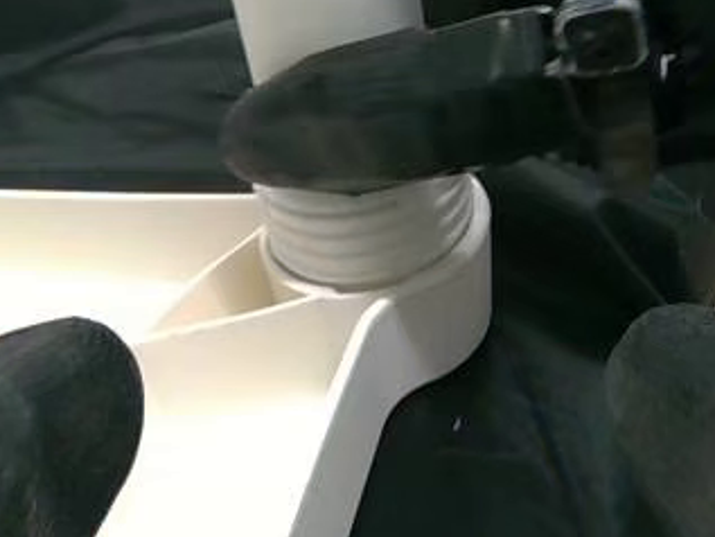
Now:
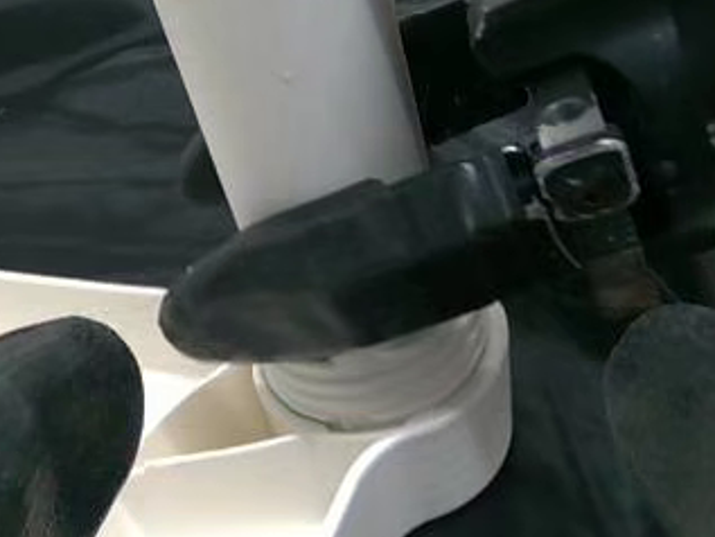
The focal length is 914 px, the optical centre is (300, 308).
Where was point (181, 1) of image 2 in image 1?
moved
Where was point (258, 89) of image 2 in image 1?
moved
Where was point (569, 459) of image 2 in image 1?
[550, 454]
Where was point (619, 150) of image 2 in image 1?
moved
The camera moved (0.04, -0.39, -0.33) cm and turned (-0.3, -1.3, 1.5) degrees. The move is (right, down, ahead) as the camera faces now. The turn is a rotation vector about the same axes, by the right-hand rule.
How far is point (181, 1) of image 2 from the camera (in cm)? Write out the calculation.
Same point in image 1: it moved, so can't triangulate
Depth ≈ 14.7 cm
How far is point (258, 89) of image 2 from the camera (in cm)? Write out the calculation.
Same point in image 1: it moved, so can't triangulate
Depth ≈ 15.0 cm
